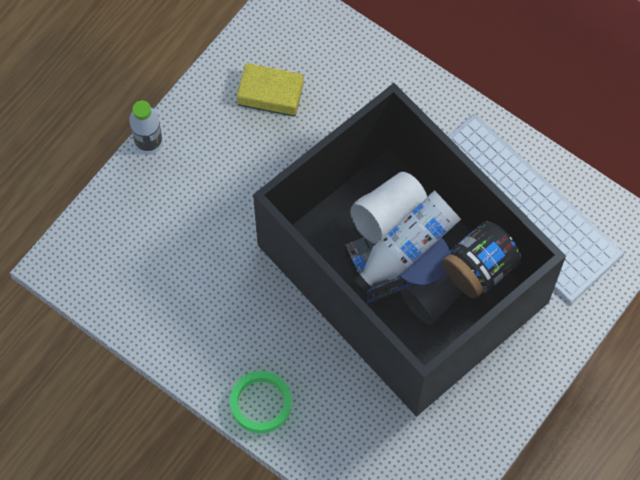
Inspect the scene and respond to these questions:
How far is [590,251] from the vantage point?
2928 mm

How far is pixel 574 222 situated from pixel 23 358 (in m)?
1.256

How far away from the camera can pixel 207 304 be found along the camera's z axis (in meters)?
2.911

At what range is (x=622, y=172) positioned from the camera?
3.417 m

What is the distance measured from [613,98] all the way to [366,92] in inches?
18.98

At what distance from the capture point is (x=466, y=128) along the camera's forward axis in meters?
3.012

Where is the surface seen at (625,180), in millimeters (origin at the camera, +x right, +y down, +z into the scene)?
(603, -117, 3436)

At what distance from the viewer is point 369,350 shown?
2.800m

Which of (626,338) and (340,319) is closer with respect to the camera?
(340,319)

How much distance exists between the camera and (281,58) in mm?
3081

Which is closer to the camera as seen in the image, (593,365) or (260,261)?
(260,261)

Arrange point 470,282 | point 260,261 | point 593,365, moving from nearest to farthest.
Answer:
point 470,282, point 260,261, point 593,365

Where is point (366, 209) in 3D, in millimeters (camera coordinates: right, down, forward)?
(74, -48, 2756)

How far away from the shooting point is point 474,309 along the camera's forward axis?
2.905m

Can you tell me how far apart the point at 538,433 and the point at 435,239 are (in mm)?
925

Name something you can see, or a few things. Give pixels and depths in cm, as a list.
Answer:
- jar (482, 259): 272.9 cm

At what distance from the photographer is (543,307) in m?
2.907

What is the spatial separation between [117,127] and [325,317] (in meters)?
1.065
